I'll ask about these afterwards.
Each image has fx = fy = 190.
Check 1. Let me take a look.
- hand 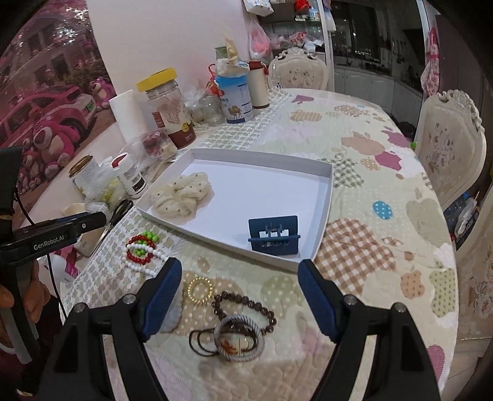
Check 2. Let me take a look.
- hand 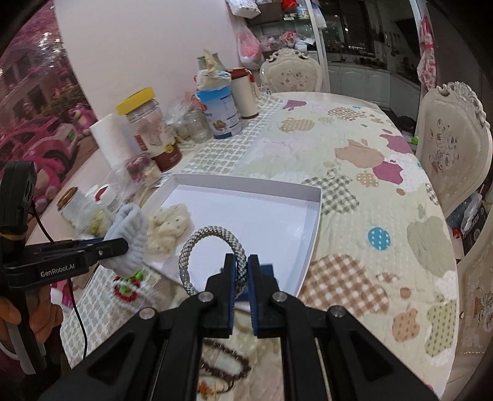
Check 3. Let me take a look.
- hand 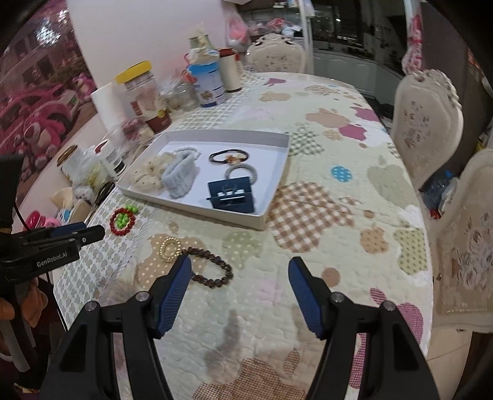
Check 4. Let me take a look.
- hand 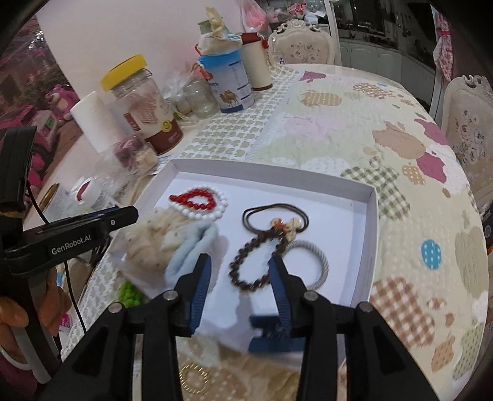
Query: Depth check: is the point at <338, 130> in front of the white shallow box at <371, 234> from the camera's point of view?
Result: nope
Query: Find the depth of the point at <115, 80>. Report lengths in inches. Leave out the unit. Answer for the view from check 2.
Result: 16.1
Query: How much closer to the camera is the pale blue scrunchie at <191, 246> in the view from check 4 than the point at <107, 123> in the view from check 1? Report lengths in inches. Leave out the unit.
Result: 9.0
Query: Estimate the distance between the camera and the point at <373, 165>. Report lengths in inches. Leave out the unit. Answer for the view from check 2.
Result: 12.9
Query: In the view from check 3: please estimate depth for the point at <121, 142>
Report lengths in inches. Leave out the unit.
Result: 18.0
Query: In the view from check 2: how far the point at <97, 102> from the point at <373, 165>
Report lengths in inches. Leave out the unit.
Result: 30.0
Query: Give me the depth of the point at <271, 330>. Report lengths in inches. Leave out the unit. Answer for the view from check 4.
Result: 5.1
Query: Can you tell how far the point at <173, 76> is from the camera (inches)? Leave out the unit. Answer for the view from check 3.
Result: 23.9
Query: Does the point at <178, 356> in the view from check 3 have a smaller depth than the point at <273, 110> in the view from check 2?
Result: yep
